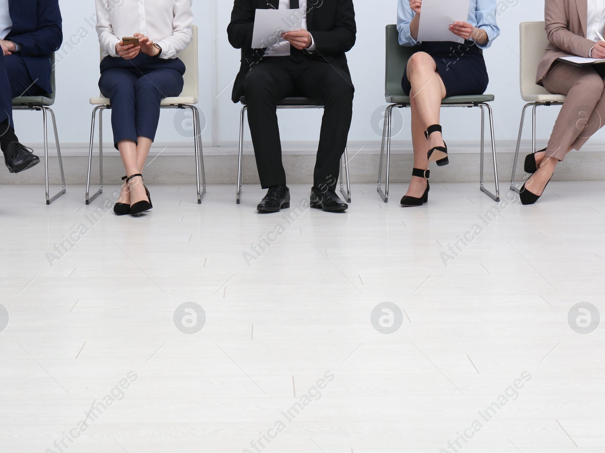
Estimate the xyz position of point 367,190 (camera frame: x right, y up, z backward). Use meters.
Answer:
(0.33, 0.18, -3.57)

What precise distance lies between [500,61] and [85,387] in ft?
11.1

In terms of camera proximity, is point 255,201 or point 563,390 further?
point 255,201

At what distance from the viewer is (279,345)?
4.59ft

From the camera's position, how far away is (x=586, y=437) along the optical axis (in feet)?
3.39

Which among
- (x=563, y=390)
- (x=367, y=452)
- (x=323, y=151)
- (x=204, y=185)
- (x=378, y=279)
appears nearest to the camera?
(x=367, y=452)

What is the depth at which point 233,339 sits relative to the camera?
1431 mm

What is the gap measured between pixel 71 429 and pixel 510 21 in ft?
11.7

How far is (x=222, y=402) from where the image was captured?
1149mm

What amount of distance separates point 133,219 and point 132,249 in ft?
1.82

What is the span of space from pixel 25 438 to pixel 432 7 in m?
2.48

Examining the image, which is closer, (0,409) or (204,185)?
(0,409)

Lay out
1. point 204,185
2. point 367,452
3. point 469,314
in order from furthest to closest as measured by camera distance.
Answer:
point 204,185
point 469,314
point 367,452

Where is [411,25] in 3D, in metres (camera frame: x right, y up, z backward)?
(0.49, 0.90, -3.18)

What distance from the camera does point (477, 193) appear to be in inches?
135

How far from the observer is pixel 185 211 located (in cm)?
296

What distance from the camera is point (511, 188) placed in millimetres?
3523

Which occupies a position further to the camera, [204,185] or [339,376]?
[204,185]

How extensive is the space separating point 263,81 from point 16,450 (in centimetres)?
218

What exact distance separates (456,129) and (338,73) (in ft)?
4.04

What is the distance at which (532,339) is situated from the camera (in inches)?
56.3

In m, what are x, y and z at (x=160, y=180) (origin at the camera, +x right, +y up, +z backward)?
(-0.77, 0.25, -3.81)

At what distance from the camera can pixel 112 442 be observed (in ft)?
3.33
